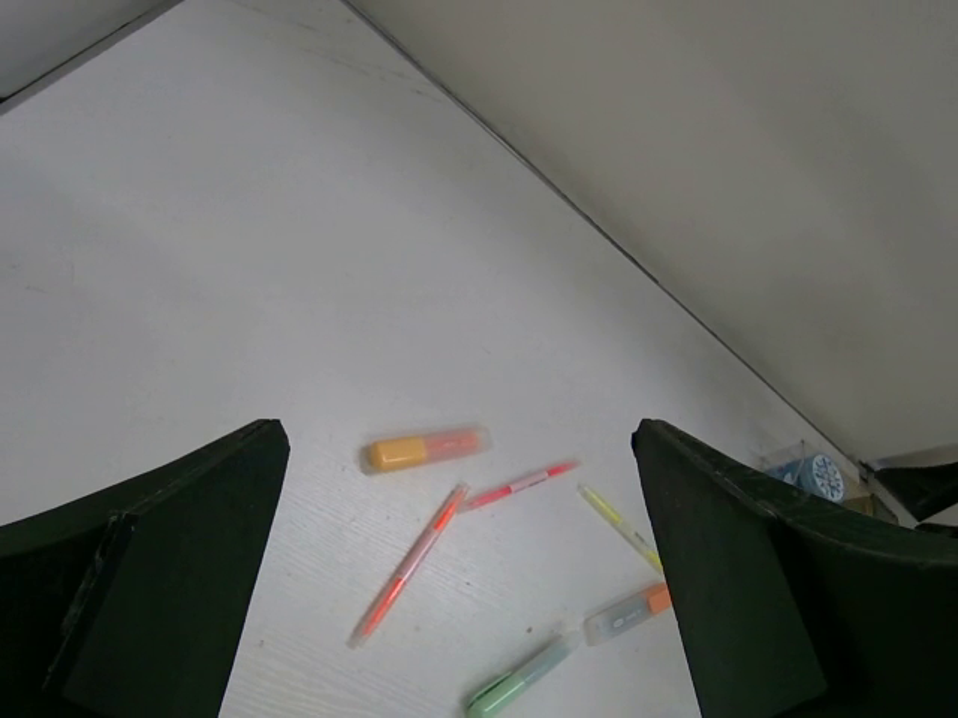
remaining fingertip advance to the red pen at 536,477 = 18 centimeters
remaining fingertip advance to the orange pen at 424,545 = 10 centimeters
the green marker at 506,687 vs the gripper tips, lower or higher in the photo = lower
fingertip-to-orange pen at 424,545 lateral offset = 4 centimeters left
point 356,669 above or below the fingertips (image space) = below
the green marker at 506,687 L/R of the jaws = right
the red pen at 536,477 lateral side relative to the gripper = right
